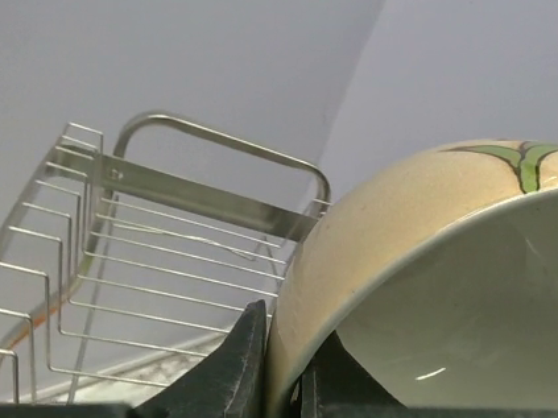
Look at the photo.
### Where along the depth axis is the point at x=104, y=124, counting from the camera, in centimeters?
55.7 cm

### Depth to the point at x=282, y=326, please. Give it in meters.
0.107 m

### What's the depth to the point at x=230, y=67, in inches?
25.3 in

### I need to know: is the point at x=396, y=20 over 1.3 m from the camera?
no

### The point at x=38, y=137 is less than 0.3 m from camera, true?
no

